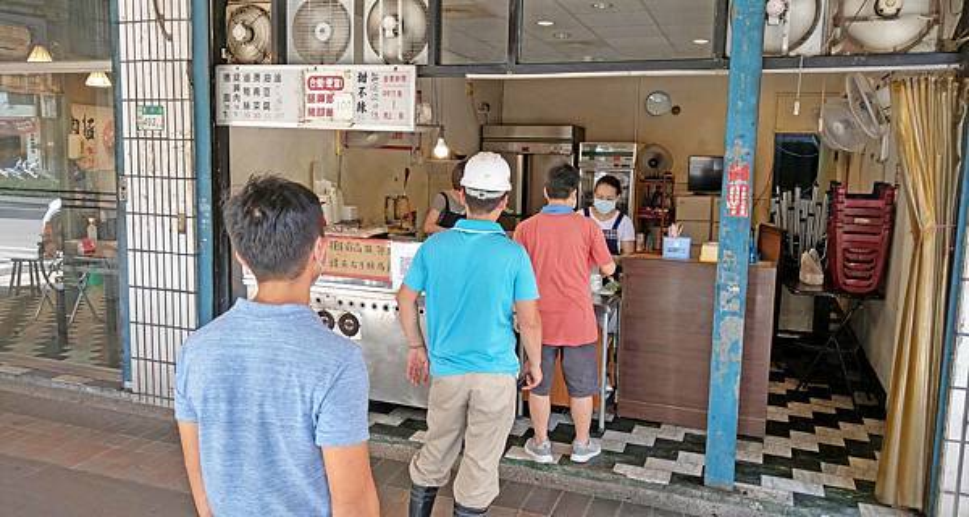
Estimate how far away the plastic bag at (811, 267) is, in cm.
584.4
